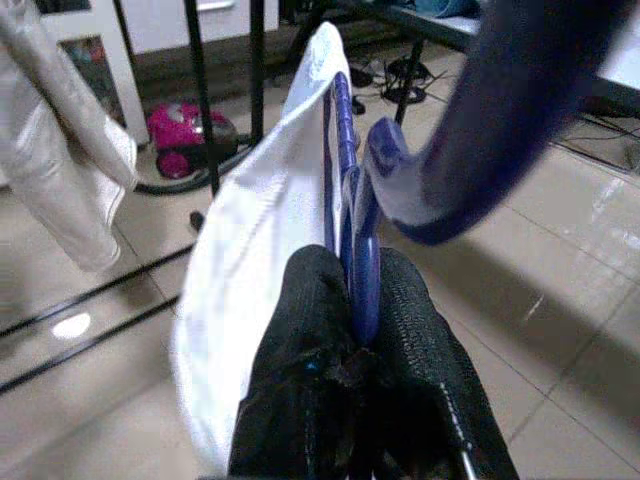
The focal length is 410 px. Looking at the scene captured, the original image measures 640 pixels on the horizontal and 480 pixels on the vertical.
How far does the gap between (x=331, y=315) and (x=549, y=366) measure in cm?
102.4

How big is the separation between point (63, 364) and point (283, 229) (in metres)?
0.916

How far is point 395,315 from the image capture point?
0.065 metres

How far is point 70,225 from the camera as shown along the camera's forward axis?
0.567m

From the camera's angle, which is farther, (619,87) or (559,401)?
(559,401)

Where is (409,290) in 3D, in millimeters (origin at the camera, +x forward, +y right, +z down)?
(70, 15, 9)

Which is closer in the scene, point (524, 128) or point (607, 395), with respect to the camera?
point (524, 128)

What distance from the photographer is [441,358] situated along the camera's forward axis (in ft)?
0.194

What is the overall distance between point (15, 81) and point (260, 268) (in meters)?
0.492

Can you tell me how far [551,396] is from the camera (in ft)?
2.823

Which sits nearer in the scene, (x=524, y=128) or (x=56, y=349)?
(x=524, y=128)

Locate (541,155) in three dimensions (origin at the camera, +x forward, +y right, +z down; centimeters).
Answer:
(4.5, 2.4, -0.9)

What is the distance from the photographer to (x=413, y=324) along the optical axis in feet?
0.209

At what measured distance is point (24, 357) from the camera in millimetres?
864

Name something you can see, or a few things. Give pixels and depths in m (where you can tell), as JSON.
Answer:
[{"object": "white shirt", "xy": [250, 260], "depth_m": 0.140}, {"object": "purple hanger", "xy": [344, 190]}]

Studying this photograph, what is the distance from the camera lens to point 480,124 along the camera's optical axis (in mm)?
44

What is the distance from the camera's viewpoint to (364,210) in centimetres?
6.9

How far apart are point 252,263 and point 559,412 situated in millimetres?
943
